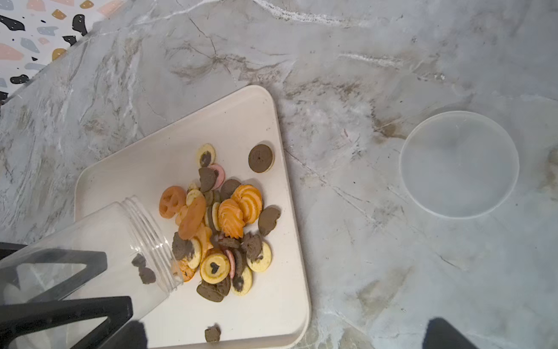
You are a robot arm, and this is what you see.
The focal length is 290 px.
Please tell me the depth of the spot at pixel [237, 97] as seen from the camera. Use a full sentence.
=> The z-distance from the camera to the spot at pixel [237, 97] is 0.36 meters.
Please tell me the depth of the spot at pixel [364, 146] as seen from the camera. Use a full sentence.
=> The z-distance from the camera to the spot at pixel [364, 146] is 0.28 meters.
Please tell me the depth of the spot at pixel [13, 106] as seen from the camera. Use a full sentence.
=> The z-distance from the camera to the spot at pixel [13, 106] is 0.69 meters.
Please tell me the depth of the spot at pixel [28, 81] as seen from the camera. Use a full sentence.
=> The z-distance from the camera to the spot at pixel [28, 81] is 0.71 meters.
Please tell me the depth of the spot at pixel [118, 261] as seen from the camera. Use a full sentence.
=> The z-distance from the camera to the spot at pixel [118, 261] is 0.21 meters.
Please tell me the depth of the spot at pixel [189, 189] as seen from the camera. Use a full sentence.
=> The z-distance from the camera to the spot at pixel [189, 189] is 0.37 meters.
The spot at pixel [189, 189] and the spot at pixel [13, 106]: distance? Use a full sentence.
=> The spot at pixel [13, 106] lies at a distance from the spot at pixel [189, 189] of about 0.62 meters.
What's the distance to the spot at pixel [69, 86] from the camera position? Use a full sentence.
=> The camera sees the spot at pixel [69, 86] at a depth of 0.58 meters.
